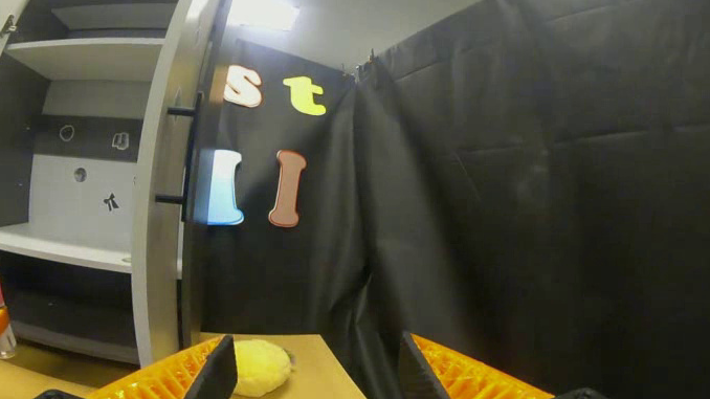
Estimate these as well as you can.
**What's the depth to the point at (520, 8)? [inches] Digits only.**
30.9

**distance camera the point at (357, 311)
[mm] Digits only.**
1377

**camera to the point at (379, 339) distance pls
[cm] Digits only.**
121.8

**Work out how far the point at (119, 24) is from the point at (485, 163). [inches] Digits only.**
44.6

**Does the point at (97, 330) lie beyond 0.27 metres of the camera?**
Yes.

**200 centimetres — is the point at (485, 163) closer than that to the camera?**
Yes.

